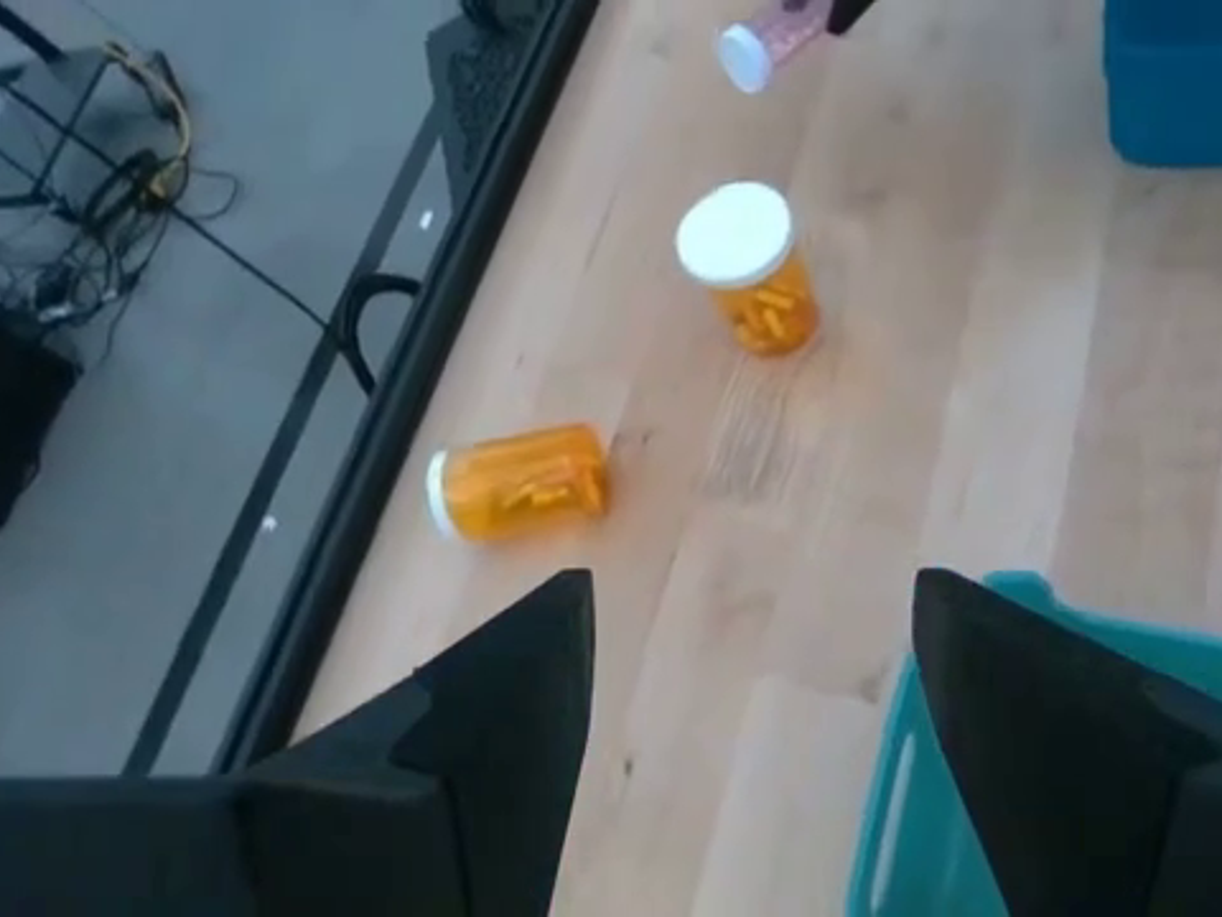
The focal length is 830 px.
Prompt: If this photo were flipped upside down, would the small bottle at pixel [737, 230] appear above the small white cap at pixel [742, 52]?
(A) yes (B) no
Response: (A)

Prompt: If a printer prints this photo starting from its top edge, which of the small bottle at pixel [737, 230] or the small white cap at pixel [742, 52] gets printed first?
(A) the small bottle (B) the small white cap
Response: (B)

